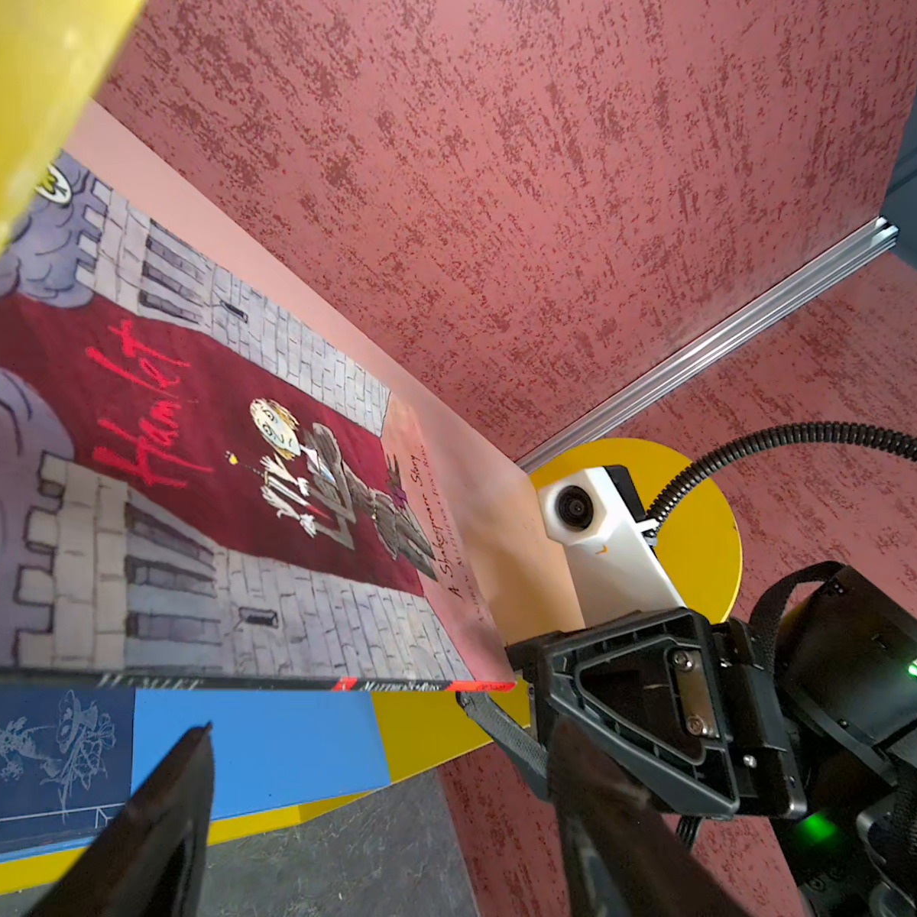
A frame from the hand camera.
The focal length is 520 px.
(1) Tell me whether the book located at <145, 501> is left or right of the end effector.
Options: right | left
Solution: left
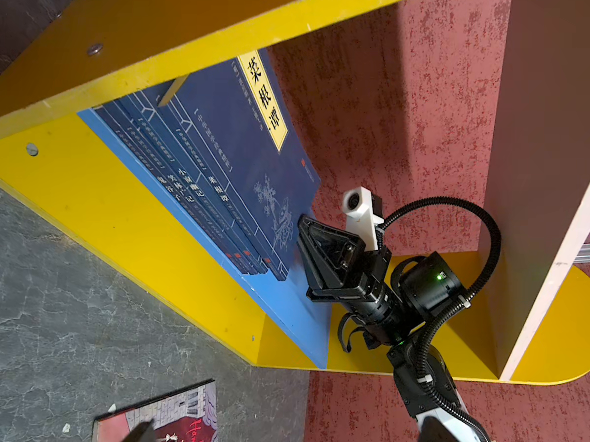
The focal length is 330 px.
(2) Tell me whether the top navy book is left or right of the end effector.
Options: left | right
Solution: left
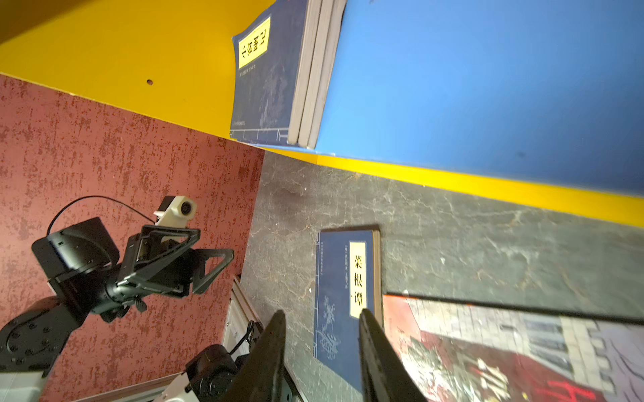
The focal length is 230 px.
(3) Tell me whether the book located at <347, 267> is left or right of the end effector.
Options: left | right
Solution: right
